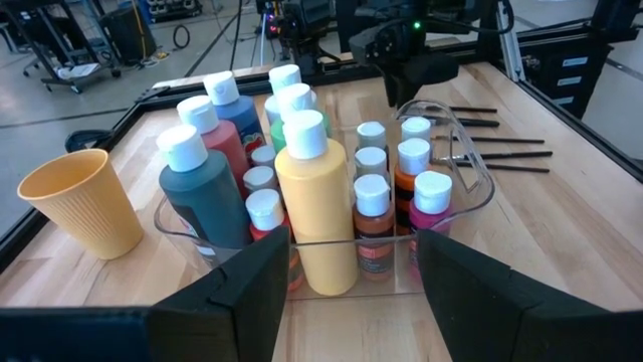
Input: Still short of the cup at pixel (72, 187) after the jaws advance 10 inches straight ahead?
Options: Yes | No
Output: No
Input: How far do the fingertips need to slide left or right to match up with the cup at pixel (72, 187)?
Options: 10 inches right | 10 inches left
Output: 10 inches left
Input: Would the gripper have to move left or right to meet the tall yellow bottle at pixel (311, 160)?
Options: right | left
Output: left
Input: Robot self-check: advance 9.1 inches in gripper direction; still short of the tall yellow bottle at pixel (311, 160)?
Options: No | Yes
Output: No
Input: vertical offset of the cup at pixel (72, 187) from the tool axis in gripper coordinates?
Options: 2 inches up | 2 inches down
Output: 2 inches down
